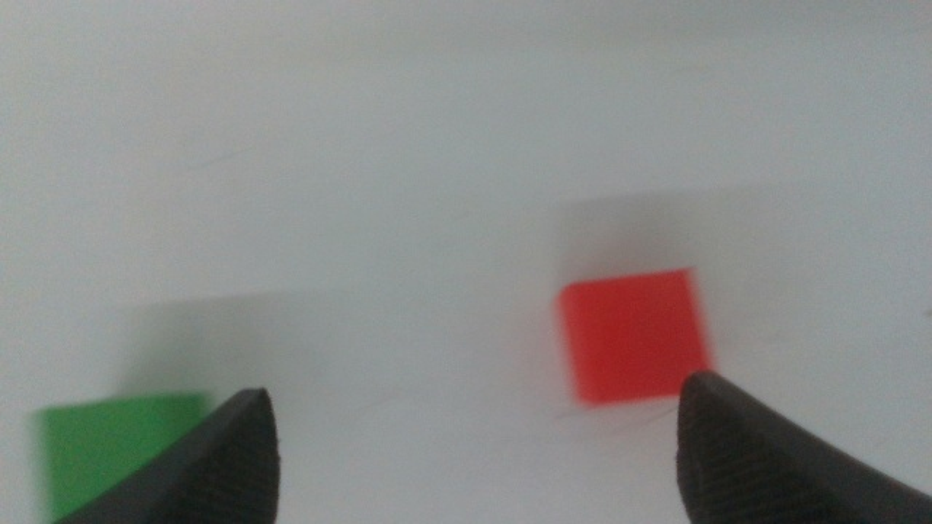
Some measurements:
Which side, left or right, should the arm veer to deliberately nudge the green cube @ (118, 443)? left
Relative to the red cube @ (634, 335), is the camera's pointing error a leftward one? yes
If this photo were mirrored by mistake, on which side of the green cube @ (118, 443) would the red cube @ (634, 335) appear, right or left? left
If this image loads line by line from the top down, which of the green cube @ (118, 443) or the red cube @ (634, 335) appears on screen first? the red cube
